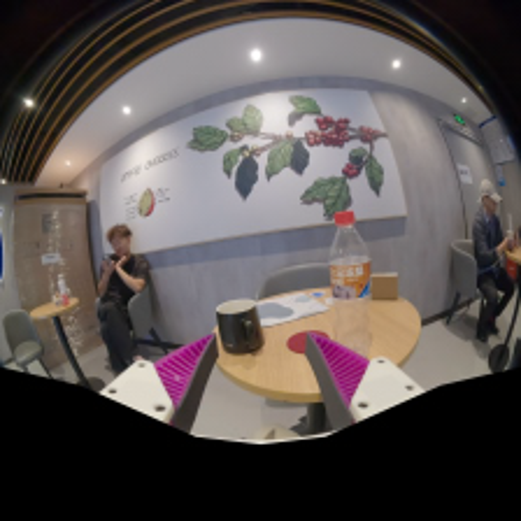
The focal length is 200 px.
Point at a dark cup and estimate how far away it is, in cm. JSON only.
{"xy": [240, 326], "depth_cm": 40.4}
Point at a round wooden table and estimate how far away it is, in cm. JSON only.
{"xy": [277, 368], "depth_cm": 34.0}
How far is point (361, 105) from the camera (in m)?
1.22
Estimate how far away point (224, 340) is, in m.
0.42
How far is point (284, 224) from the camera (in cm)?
150.7
